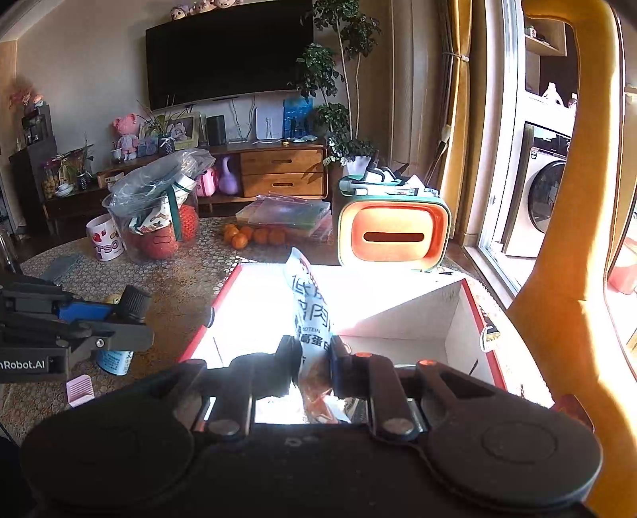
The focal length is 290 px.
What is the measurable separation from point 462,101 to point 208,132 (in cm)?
161.7

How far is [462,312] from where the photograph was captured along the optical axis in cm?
31.3

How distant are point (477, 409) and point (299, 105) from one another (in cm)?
205.8

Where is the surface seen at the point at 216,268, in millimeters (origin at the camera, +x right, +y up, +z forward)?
(-182, 6, 548)

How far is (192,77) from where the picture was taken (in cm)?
157.1

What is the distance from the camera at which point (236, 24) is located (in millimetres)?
1358

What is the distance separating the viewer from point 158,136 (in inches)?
71.22

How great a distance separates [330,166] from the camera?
167.7 centimetres

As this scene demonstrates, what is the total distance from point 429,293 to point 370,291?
0.072 metres

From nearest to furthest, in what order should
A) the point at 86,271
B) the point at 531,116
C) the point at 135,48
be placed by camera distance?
the point at 86,271
the point at 531,116
the point at 135,48

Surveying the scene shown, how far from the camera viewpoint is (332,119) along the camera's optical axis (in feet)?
5.421

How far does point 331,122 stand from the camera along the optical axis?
1.663 metres

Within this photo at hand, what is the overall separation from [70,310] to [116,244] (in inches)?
21.80

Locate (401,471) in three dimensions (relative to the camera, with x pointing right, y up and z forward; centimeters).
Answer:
(1.6, -3.7, 4.4)

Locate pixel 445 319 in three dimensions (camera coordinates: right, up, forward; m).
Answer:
(0.170, -0.061, 0.350)

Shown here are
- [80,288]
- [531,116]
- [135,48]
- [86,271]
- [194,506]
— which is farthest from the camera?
[135,48]

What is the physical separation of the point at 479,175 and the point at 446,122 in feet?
1.078

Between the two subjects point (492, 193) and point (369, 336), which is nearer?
point (369, 336)

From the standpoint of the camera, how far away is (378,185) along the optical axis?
451 millimetres

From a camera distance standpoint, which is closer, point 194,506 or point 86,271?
point 194,506

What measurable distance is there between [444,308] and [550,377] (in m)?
0.351

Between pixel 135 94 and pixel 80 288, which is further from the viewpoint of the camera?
pixel 135 94

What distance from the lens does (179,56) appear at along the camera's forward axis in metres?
1.474
